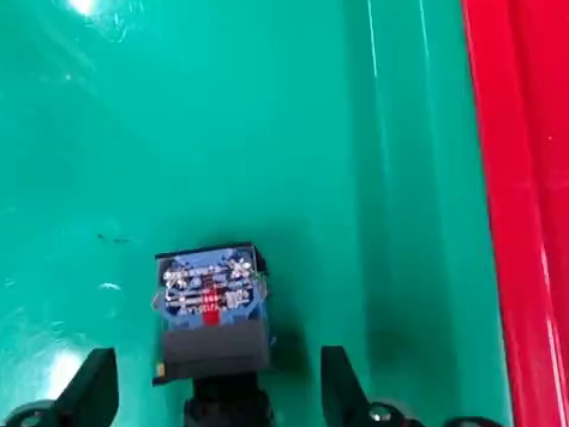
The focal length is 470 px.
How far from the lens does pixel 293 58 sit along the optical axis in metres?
0.187

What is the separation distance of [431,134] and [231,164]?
7.4 centimetres

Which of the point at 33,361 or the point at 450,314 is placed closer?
the point at 450,314

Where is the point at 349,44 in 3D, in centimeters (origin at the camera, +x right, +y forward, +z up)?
(2.6, 18.6, 6.8)

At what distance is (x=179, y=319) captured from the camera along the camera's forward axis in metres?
0.146

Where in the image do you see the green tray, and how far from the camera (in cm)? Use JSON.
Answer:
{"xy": [162, 125], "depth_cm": 18.6}

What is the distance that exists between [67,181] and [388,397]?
0.147 m

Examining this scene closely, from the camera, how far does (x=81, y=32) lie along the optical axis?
194 millimetres

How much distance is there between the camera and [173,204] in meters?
0.180

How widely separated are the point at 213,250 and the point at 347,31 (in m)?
0.104

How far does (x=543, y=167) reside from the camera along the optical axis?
17.5 centimetres

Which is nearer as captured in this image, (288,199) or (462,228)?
(462,228)

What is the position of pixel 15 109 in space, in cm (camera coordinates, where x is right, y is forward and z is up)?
(-11.6, 19.0, 4.5)

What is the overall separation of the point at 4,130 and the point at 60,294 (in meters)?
0.076

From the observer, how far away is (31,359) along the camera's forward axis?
173 mm

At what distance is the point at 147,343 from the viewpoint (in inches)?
6.80

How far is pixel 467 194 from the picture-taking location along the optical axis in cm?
14.8
